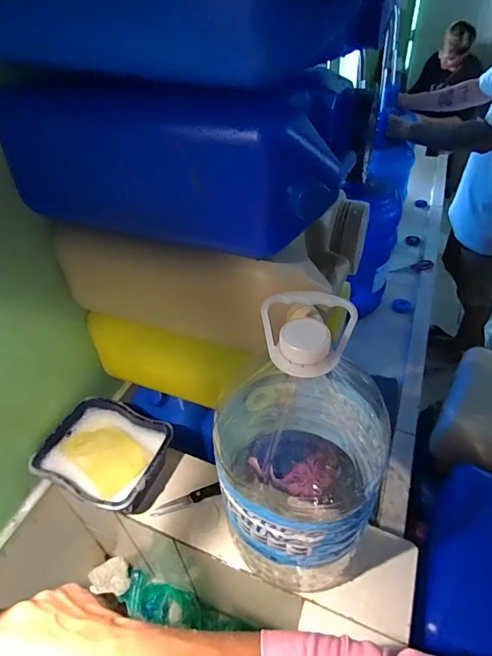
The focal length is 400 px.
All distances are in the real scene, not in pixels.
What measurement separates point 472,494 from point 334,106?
71.4 centimetres

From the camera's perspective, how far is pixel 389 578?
0.605 meters

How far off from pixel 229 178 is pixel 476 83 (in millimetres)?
1534

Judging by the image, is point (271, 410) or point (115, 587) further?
point (115, 587)

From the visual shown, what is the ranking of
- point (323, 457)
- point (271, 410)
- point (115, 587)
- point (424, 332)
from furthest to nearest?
point (424, 332) → point (115, 587) → point (323, 457) → point (271, 410)

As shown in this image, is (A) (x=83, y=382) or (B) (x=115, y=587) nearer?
(A) (x=83, y=382)

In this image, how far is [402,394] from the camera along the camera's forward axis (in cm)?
102.2

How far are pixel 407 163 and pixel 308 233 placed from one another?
3.219 ft

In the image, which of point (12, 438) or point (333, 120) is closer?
point (333, 120)

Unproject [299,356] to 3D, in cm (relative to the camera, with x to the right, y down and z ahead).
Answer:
(4.7, 2.5, 35.1)

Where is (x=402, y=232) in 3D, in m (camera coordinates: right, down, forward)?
(0.668, -0.411, 1.692)

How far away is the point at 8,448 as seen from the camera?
2.207 ft

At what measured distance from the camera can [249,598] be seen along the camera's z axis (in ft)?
2.670

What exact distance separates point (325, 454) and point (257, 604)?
400mm

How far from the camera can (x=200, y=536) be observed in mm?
653

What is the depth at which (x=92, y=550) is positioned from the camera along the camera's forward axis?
37.59 inches

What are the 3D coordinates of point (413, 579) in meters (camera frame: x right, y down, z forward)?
(0.245, 0.366, 0.590)

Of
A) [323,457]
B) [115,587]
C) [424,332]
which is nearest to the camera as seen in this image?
[323,457]

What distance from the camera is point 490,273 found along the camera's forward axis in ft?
4.982

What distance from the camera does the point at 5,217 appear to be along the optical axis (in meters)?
0.614

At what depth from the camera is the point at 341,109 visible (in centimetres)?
48.8

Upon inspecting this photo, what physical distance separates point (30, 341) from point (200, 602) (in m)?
0.665

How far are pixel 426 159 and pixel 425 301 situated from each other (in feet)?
5.048
